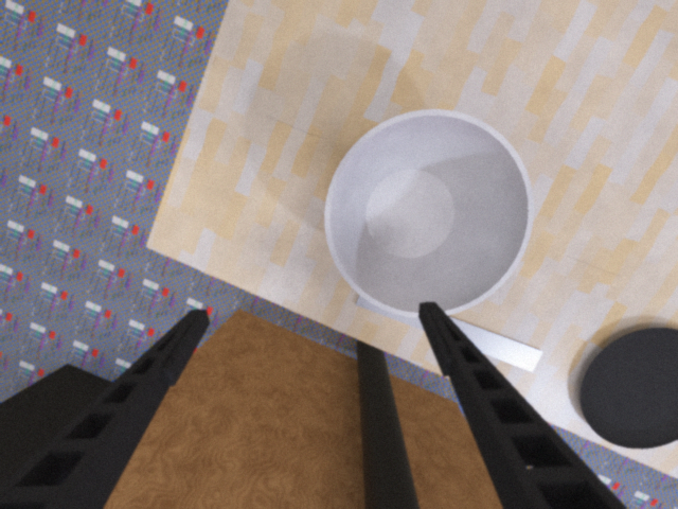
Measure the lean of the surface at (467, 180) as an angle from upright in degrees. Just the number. 33
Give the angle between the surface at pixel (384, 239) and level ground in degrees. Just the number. 0
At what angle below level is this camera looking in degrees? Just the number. 80
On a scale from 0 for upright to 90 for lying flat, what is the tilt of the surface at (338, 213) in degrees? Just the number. 18
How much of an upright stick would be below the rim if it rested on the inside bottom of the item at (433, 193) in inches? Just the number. 3.0
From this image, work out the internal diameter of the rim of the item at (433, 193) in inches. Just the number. 6.2
